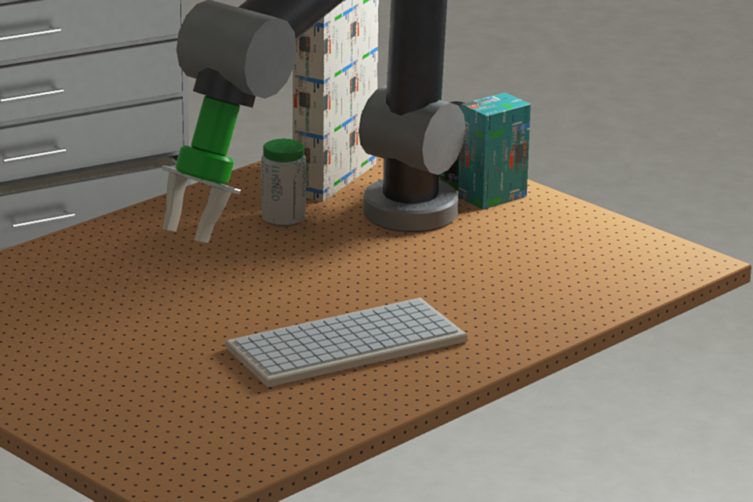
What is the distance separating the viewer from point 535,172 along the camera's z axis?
6.468 metres

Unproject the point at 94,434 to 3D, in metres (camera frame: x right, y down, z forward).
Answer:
(-0.355, 0.232, 3.177)

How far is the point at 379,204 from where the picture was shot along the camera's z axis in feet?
12.375

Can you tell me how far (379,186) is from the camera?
383.5cm

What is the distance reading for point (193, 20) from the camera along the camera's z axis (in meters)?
3.355

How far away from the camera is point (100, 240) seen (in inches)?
146.62

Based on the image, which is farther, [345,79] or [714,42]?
[714,42]

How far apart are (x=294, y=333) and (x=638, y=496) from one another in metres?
1.706

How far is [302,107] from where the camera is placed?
12.532 feet

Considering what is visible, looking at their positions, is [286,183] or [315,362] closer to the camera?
[315,362]

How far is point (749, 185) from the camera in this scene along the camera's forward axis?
252.19 inches

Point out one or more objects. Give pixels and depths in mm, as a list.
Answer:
- keyboard (345, 342): 3391 mm

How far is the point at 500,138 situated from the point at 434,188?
128 millimetres

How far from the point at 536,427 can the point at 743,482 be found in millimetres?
454

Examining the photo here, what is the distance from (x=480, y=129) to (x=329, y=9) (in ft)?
1.431

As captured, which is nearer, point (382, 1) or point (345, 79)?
point (345, 79)

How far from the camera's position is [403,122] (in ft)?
12.194

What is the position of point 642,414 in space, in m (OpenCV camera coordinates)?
(0.554, 0.341, 5.268)
